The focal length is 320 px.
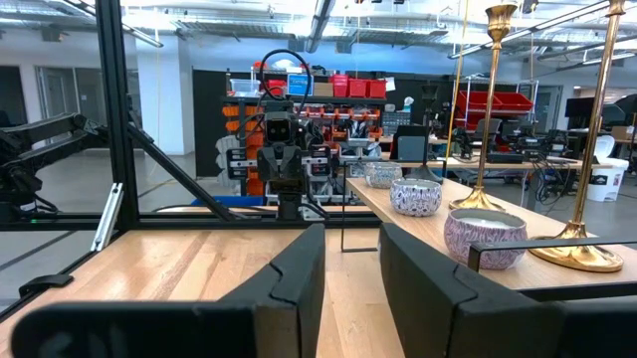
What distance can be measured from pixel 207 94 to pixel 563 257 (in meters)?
4.613

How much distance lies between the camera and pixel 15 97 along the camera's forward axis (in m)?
4.561

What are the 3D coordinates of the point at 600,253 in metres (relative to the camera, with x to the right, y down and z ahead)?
(0.233, 0.060, 0.264)

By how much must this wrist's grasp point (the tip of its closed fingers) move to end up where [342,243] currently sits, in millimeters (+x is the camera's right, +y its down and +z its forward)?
(36, 110, 553)

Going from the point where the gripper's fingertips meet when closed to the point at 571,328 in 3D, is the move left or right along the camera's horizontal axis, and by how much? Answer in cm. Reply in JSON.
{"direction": "right", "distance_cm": 1.7}

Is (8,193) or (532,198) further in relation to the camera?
(532,198)

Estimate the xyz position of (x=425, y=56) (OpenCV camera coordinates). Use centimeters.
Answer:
(162.5, -192.6, 494.0)

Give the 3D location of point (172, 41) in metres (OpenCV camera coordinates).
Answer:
(-2.219, -2.103, 4.802)

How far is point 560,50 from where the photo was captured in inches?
186.22

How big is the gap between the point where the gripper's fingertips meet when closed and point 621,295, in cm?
25.9

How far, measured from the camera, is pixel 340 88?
2313 mm

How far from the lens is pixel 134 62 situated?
15.800ft

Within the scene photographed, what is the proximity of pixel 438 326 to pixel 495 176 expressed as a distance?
4812mm

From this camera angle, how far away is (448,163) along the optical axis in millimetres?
2384

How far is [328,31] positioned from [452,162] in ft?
10.484

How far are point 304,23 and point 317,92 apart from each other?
2.892 m

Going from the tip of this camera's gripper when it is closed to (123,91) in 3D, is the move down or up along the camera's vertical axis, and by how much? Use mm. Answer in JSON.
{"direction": "up", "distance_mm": 205}

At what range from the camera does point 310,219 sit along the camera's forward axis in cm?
75.9

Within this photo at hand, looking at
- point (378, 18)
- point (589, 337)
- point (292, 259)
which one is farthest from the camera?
point (378, 18)

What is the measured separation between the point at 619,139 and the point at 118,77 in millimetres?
6339

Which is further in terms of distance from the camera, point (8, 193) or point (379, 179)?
point (8, 193)

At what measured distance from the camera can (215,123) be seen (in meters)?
4.401

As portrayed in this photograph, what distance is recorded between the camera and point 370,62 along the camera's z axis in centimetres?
491.2

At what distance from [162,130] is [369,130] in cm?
380.1

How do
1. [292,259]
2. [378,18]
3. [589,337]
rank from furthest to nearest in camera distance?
[378,18] → [292,259] → [589,337]

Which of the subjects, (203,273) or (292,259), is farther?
(203,273)

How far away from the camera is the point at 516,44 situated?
4.747 metres
